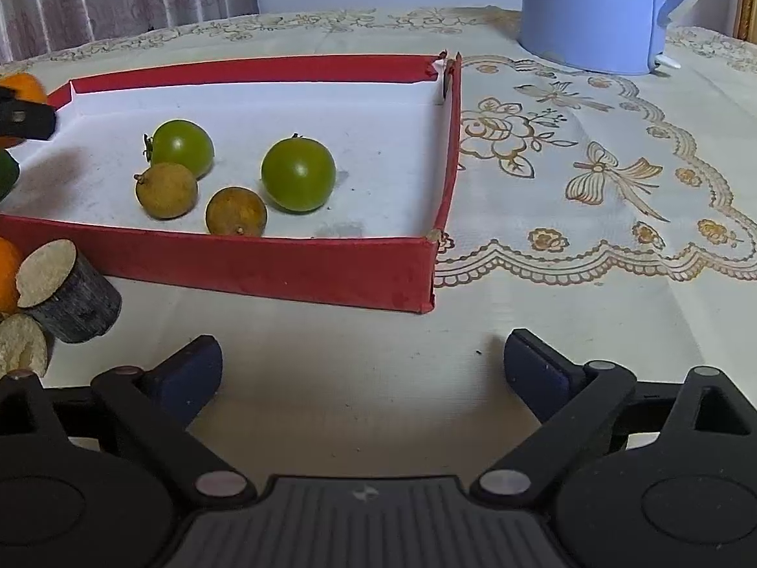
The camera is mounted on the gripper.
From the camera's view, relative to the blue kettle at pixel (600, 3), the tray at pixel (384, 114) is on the left.
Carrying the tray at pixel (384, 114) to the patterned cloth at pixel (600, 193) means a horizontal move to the right in the frame.
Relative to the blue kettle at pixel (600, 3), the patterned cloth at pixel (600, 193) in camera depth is closer.
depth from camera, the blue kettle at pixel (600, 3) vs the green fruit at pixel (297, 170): farther
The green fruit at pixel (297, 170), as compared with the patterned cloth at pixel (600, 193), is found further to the left in the image.
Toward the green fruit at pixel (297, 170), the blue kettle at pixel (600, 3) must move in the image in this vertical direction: down.
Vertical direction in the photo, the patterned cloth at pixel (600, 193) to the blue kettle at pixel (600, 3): up.
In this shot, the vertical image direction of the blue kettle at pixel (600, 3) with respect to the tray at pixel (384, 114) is up.
